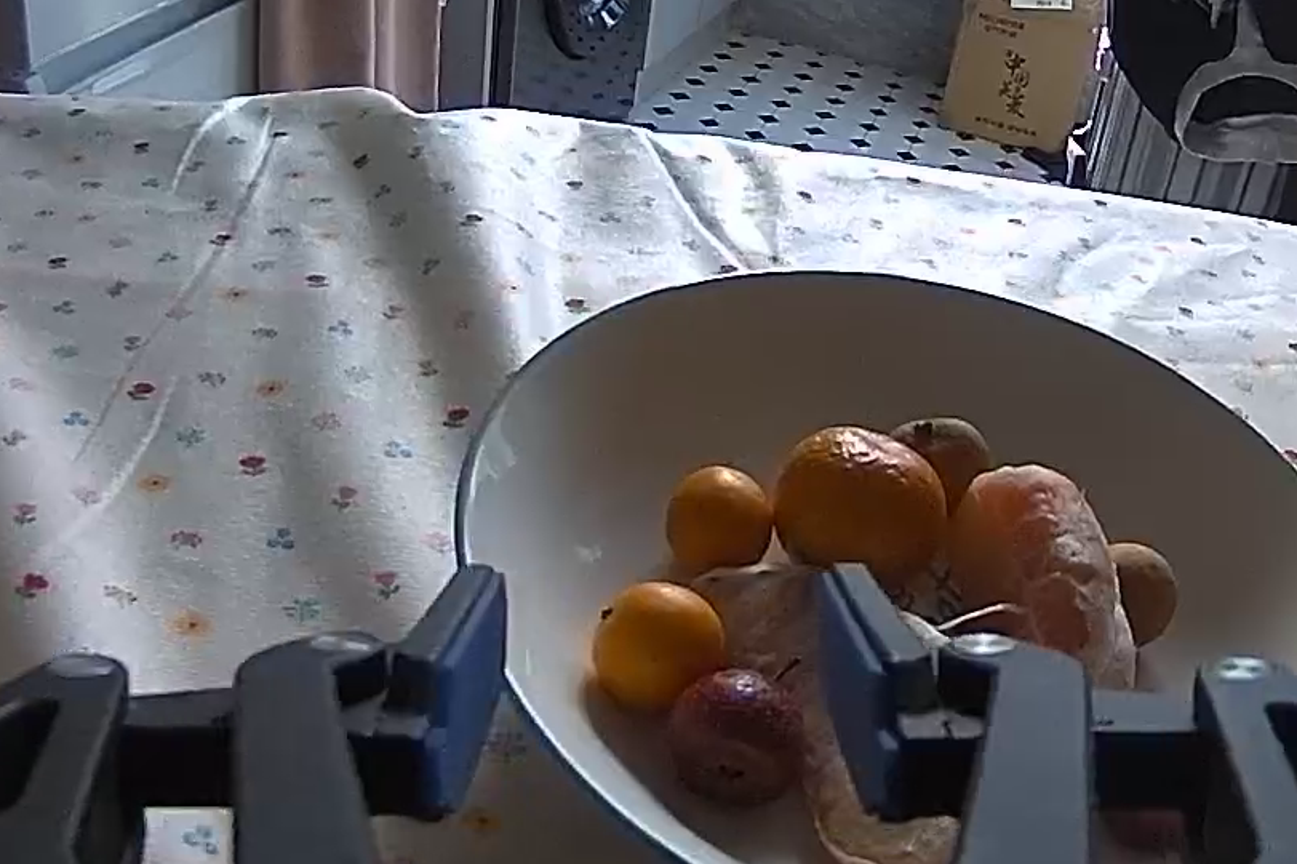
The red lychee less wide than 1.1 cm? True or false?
False
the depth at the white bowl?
31.4 cm
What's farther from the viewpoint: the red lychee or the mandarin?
The mandarin
